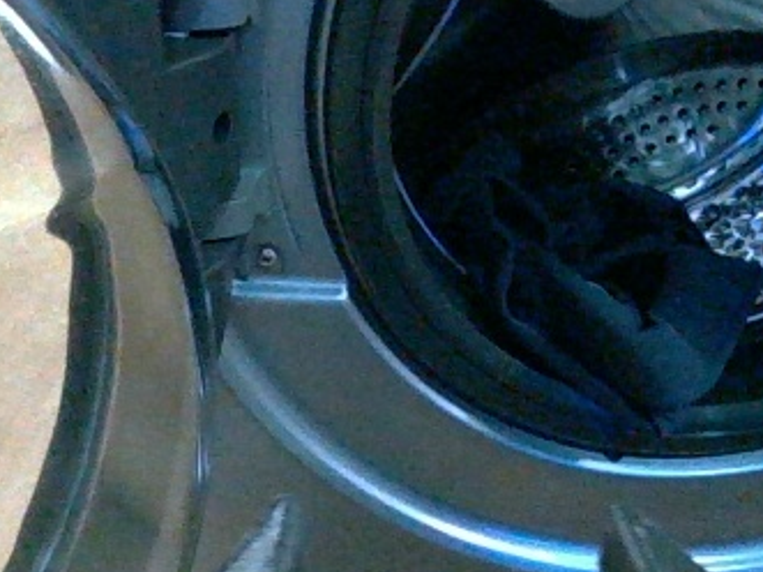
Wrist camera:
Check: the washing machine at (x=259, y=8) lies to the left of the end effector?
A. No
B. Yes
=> B
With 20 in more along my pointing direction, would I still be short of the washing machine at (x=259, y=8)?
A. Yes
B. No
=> B
